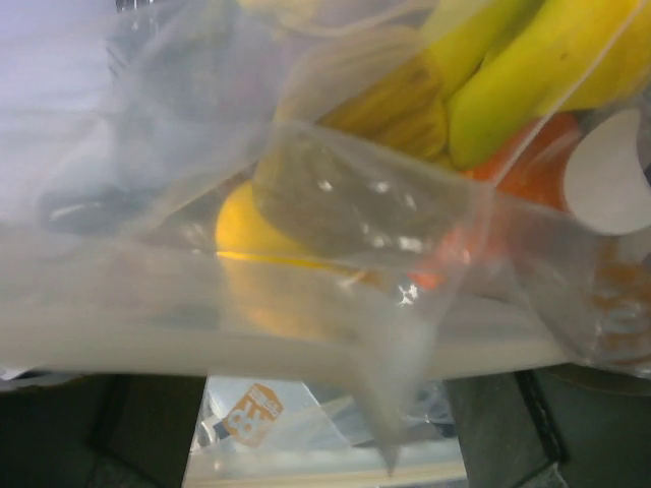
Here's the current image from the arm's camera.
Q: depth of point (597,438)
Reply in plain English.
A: I'd say 79 mm.
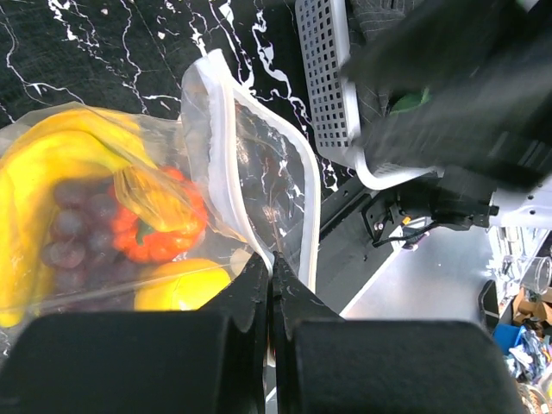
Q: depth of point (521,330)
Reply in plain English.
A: I'd say 3027 mm.
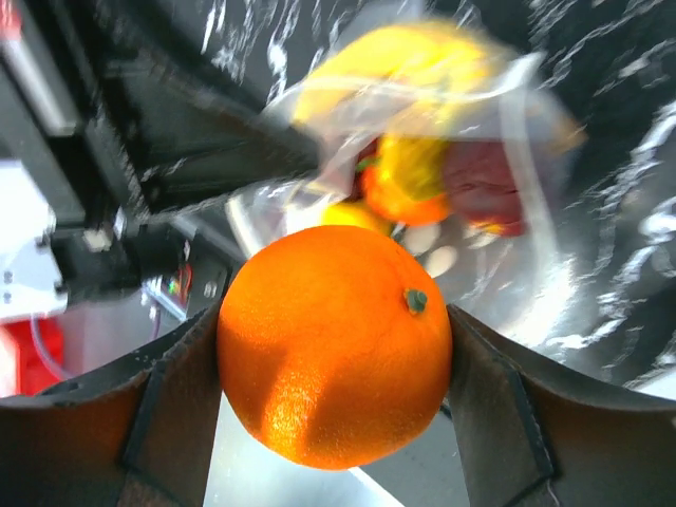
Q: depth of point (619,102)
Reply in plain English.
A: I'd say 265 mm.
